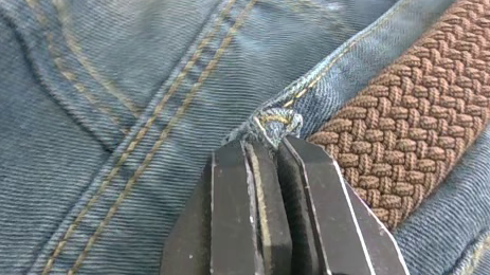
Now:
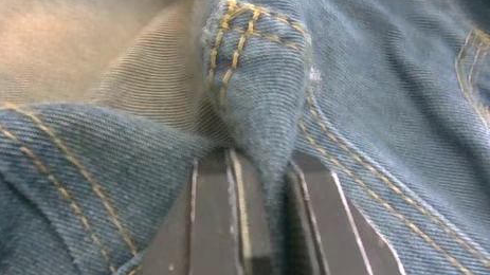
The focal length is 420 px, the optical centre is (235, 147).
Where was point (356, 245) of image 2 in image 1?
on the gripper
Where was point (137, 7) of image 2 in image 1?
out of view
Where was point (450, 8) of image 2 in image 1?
out of view
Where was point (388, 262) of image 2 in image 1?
on the gripper
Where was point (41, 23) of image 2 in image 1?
out of view
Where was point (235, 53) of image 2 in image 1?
out of view
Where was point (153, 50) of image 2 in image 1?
out of view
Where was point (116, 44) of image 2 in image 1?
out of view
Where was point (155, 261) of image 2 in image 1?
on the gripper
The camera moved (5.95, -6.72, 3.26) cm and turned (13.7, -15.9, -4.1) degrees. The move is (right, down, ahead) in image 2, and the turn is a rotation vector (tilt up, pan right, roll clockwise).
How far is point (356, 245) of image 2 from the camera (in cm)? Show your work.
In image 1: it moves with the camera, so can't triangulate
Estimated depth ≈ 6.4 cm
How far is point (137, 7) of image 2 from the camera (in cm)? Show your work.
In image 1: out of view, so can't triangulate
Estimated depth ≈ 13.9 cm
